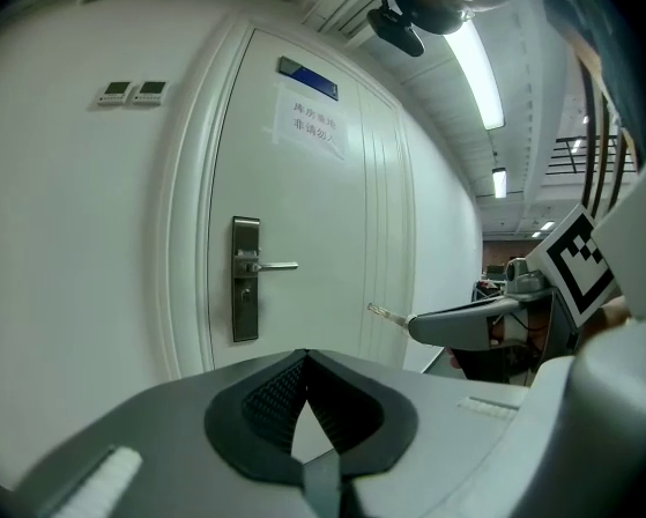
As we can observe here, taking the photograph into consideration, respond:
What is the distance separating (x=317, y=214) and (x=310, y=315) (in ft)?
1.073

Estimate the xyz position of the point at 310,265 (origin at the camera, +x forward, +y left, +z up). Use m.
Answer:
(0.543, 0.040, -0.020)

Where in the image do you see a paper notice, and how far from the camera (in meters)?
(310, 125), 0.534 meters

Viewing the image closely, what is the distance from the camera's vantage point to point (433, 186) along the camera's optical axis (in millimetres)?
1221

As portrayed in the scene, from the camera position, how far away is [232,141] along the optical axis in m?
0.387

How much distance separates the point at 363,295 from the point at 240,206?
0.557m

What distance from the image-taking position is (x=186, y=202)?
31.9 centimetres

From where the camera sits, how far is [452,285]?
1.573 metres

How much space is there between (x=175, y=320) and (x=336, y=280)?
496 mm

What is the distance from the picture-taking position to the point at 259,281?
444 mm

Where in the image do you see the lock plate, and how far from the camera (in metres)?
(245, 278), 0.414 metres

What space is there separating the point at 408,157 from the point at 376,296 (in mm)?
848

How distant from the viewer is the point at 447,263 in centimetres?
142.7

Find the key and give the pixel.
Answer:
(388,315)

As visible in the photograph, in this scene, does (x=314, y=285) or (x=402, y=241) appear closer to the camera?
(x=314, y=285)

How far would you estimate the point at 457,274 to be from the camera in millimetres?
1680

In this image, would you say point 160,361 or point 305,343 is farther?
point 305,343

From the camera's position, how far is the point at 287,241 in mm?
494

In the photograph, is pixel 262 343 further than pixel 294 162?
No

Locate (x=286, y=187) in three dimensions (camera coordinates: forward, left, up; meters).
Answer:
(0.488, 0.106, 0.211)
